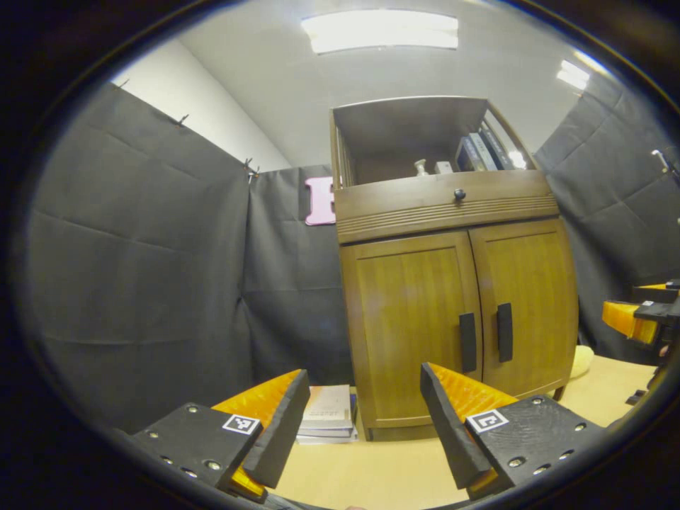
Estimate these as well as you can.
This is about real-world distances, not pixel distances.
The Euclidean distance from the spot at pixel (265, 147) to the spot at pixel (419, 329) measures 282 centimeters.
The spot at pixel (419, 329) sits 44 centimeters from the camera.
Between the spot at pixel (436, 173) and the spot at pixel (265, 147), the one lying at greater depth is the spot at pixel (265, 147).
